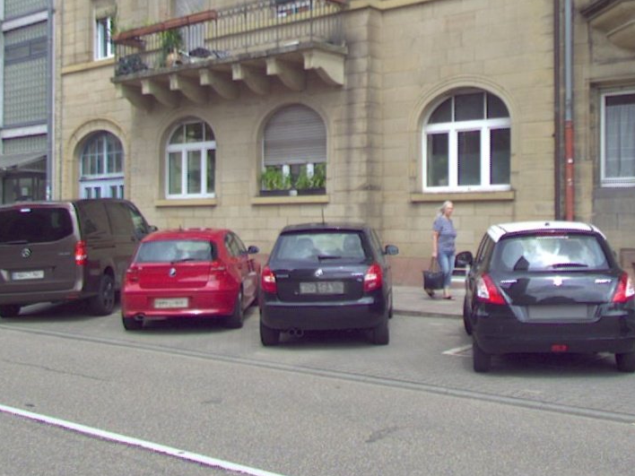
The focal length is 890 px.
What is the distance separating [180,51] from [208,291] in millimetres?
8678

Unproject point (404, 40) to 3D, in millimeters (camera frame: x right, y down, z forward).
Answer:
(1675, -3686, 17060)

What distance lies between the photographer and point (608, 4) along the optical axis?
44.9 ft

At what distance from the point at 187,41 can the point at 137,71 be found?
1.43m

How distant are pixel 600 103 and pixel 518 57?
1.66 meters

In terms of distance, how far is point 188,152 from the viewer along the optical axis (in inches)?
827

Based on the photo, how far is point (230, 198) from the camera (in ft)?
64.7

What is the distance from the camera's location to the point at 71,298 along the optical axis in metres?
13.8

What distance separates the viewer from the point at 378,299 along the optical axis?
35.1 feet

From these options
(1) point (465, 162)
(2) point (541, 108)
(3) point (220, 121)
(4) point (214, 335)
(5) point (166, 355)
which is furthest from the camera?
(3) point (220, 121)

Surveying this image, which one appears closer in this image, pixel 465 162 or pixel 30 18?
pixel 465 162

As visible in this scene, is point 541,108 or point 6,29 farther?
point 6,29

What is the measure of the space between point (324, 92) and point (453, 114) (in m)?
2.77

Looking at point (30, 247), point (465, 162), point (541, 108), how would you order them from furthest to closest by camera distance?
point (465, 162) → point (541, 108) → point (30, 247)

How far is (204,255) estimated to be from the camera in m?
12.9

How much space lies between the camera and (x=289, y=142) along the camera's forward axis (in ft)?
61.7

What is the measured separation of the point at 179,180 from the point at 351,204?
6.01m

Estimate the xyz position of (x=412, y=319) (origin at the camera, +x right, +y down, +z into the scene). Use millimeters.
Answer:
(1424, 1199, 13603)

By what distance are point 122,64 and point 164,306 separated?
33.1ft

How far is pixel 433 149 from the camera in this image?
1762 centimetres

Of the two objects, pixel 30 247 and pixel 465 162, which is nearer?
pixel 30 247

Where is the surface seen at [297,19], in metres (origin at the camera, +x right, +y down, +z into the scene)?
(-0.41, -4.37, 18.18)

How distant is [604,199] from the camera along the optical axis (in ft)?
47.6
